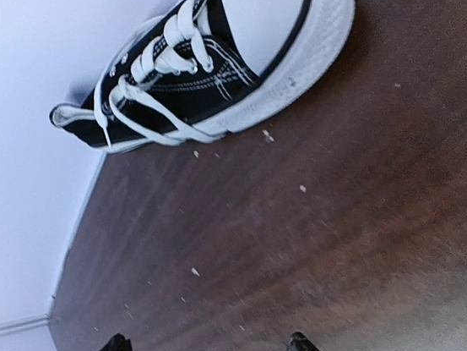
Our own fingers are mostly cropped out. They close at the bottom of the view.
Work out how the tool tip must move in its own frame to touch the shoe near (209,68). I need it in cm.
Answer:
right: 0.1 cm / up: 9.1 cm / forward: 8.4 cm
